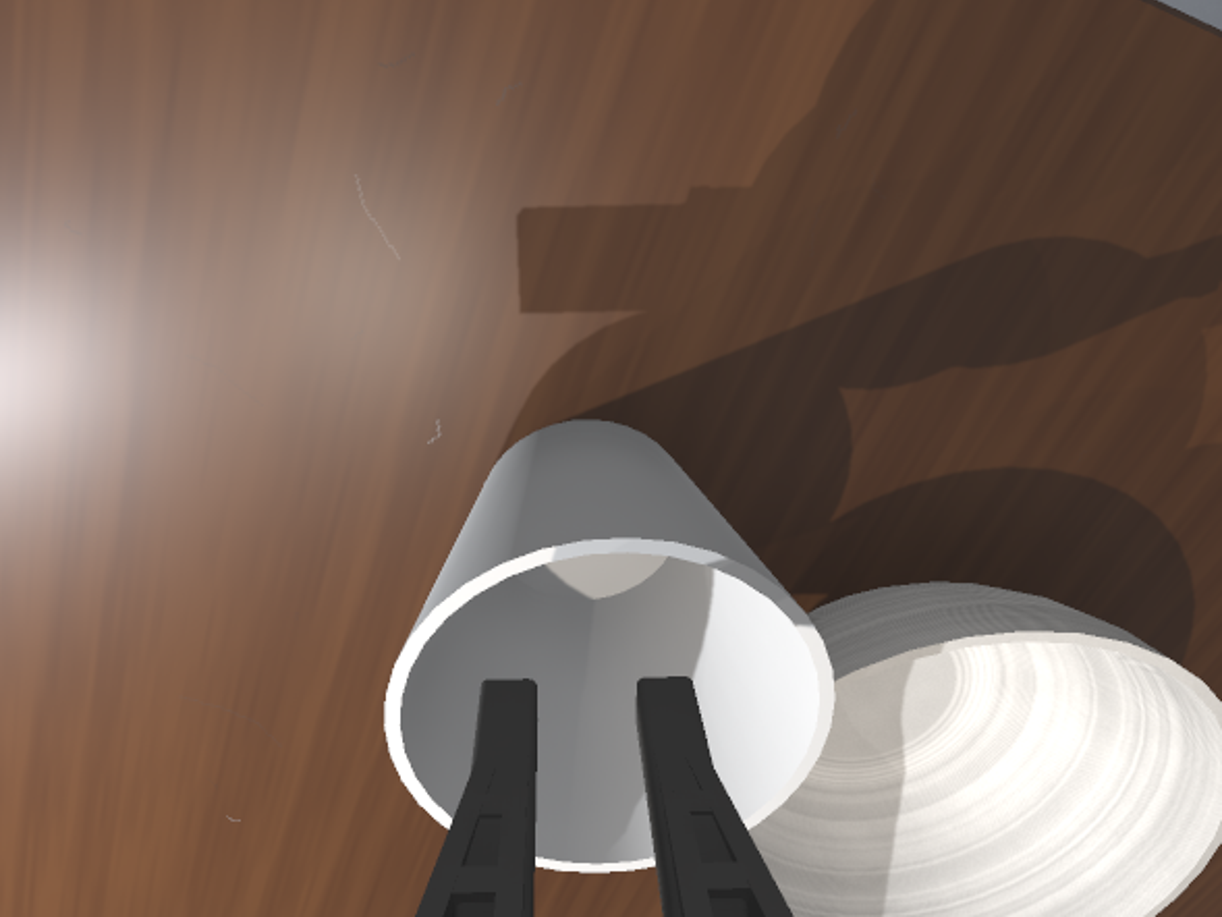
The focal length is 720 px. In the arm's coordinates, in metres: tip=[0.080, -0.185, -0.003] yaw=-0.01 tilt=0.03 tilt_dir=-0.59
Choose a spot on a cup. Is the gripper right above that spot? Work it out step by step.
Cup: at (606, 644)
Where the gripper would land: (564, 452)
Gap right in the image ≈ 0.012 m
Gap up in the image ≈ -0.054 m
Image right, in the arm's axes = (cos(yaw), sin(yaw)) = (cos(-0.01), sin(-0.01)) = (1.000, -0.010)
Image up, in the arm's axes = (-sin(yaw), cos(yaw)) = (0.010, 1.000)
Move = gap right × image right + gap up × image up = 0.012 × (1.000, -0.010) + (-0.054) × (0.010, 1.000) = (0.011, -0.054) m
Target = tip + move = (0.080, -0.185) + (0.011, -0.054) = (0.091, -0.239) m
Length of the move = √(0.011² + (-0.054)²) = 0.055 m
Lined up (within 0.02 m)? 0.055 ≥ 0.02, so no
